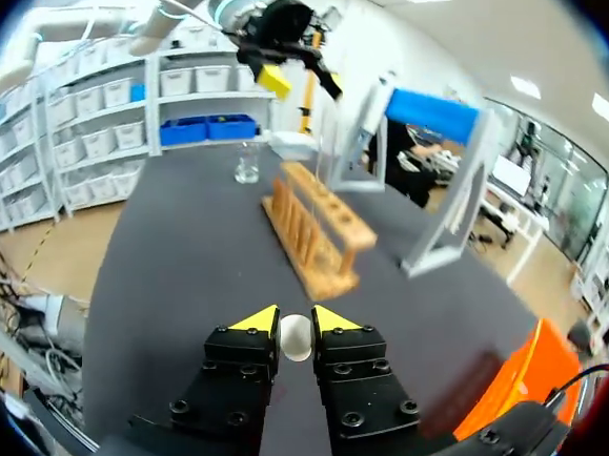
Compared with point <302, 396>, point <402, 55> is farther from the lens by 216 cm.
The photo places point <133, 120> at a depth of 153 cm.
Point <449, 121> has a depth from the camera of 26 cm.
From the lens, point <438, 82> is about 281 cm away.
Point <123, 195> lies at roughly 153 cm from the camera.
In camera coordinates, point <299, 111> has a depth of 235 cm.
